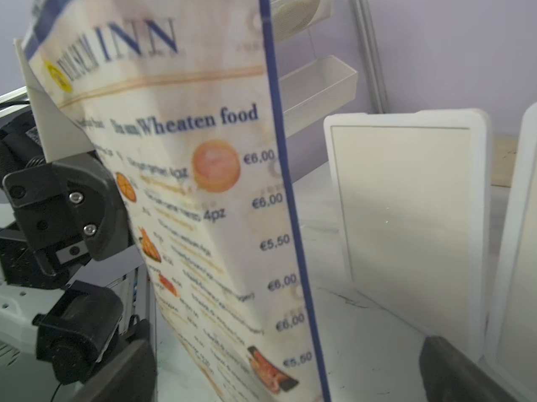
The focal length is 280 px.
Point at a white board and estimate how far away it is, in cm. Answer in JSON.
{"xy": [408, 163], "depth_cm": 25.2}
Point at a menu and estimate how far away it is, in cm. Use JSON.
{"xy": [149, 51], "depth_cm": 6.4}
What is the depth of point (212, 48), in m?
0.067
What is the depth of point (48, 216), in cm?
18.9
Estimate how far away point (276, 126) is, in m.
0.079
